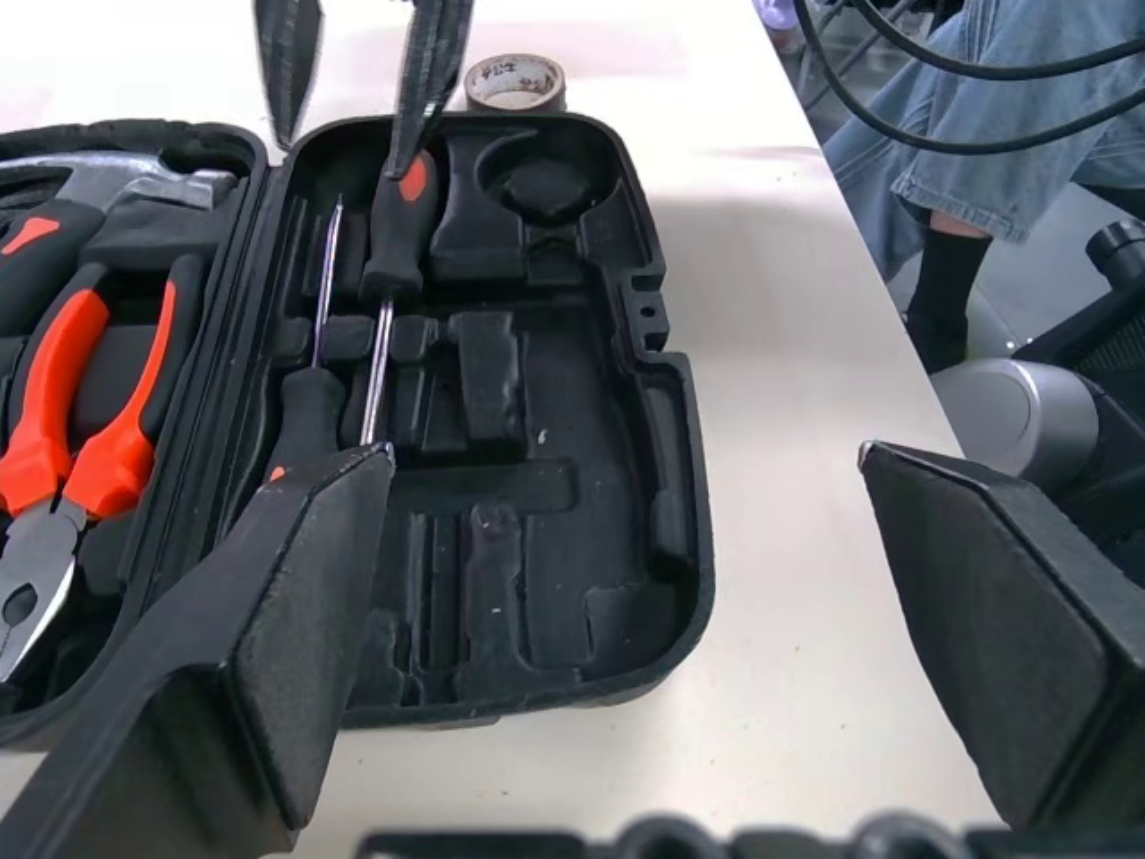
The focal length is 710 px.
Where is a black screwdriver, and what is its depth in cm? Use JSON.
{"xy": [403, 213], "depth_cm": 26.4}
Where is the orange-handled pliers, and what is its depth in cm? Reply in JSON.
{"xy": [58, 493], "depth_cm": 19.7}
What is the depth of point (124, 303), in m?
0.25
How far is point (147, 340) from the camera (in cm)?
23.5
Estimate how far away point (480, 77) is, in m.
0.35
